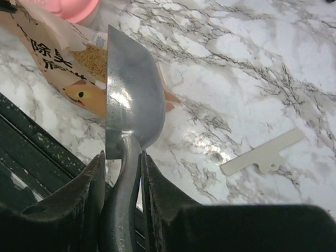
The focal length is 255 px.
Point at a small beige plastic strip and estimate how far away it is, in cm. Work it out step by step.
Location: (262, 156)
Edge pixels: (259, 145), (271, 170)
Apparent size = √((271 − 259)² + (170 − 145)²) = 28 px
Physical size ≈ 4.5 cm
Depth = focal length × physical size / apparent size = 255 × 4.5 / 28 = 41.0 cm
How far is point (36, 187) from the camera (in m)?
0.46
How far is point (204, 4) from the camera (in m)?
0.47
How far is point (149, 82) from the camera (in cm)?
16.6
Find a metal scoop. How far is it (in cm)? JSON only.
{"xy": [132, 97], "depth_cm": 15.6}
